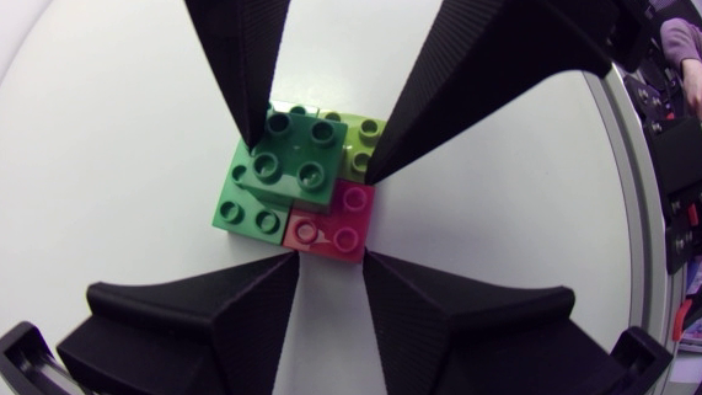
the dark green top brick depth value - 94 millimeters.
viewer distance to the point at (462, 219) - 131 millimeters.
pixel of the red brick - (331, 223)
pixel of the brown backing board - No brown backing board in view.
